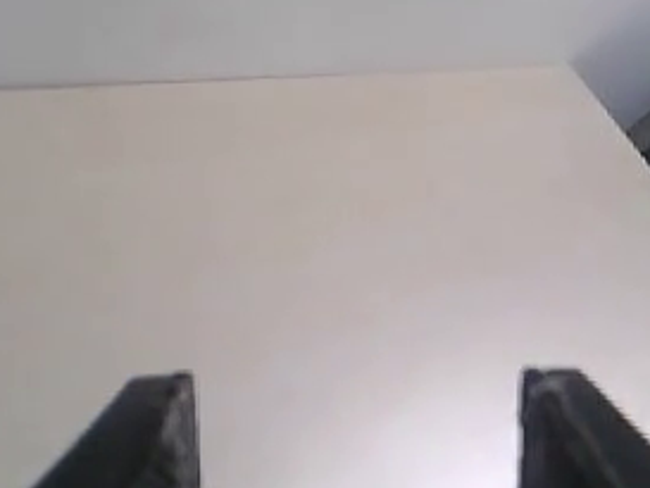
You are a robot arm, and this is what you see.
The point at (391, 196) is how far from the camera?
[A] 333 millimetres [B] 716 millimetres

B

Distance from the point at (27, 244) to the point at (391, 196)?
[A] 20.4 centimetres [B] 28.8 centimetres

B

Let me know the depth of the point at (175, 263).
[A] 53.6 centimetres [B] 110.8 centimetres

A

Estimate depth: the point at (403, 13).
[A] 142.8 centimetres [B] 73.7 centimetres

B

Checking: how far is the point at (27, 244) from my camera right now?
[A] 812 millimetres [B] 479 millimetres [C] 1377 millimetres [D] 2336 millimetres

B

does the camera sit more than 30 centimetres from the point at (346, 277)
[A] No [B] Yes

B

